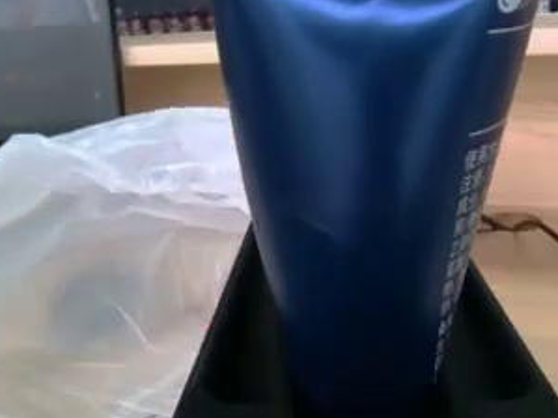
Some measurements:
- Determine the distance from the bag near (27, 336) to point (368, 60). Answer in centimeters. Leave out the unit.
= 39
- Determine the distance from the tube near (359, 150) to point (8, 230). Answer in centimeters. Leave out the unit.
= 36
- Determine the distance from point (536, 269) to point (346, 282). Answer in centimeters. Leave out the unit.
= 45
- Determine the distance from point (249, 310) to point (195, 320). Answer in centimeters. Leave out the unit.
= 36
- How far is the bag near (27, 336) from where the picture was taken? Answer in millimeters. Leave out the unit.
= 387
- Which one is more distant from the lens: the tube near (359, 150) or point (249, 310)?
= point (249, 310)
